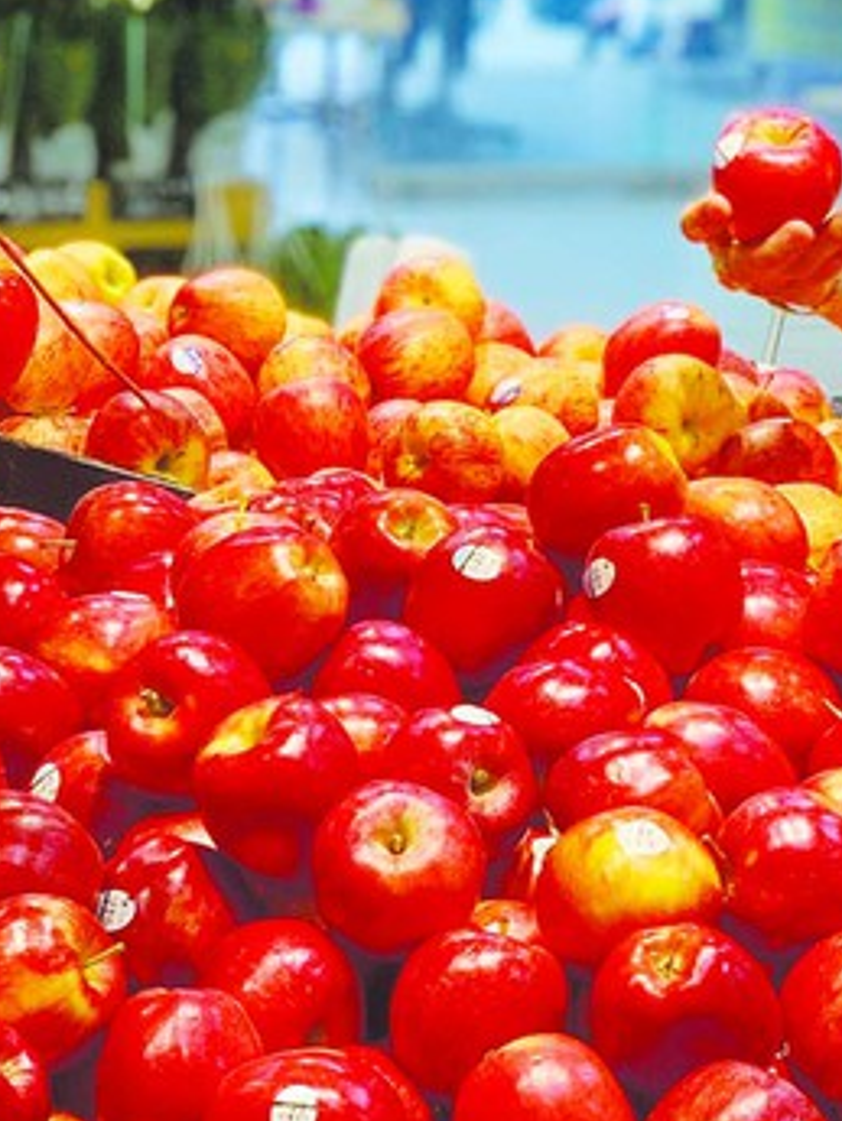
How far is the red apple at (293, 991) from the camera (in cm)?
162.3
